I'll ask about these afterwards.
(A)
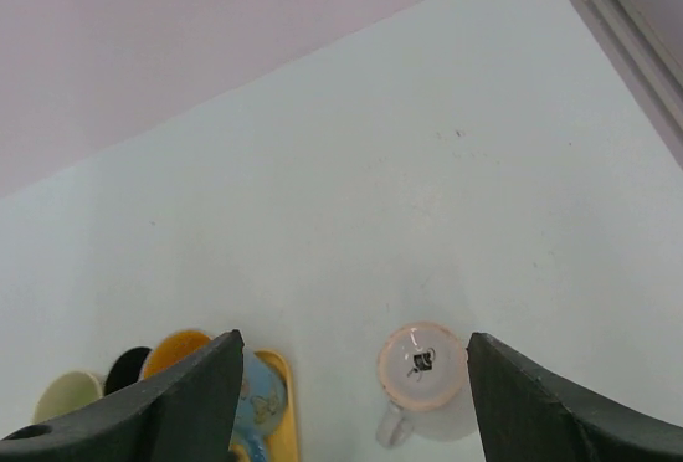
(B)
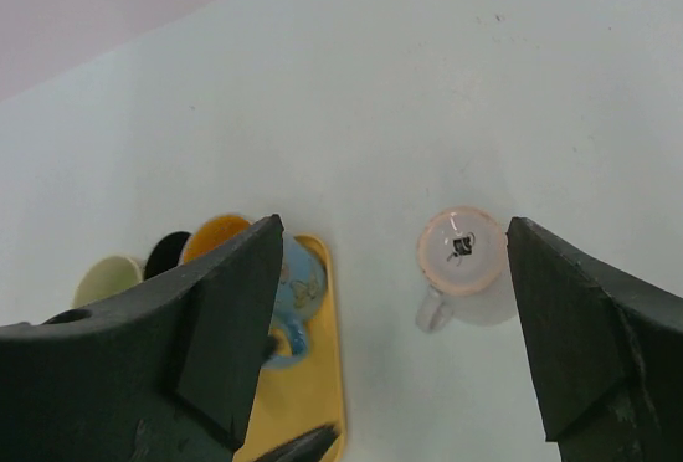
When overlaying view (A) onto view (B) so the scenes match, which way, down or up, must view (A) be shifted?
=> up
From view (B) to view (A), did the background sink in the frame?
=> yes
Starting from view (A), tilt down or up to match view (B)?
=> down
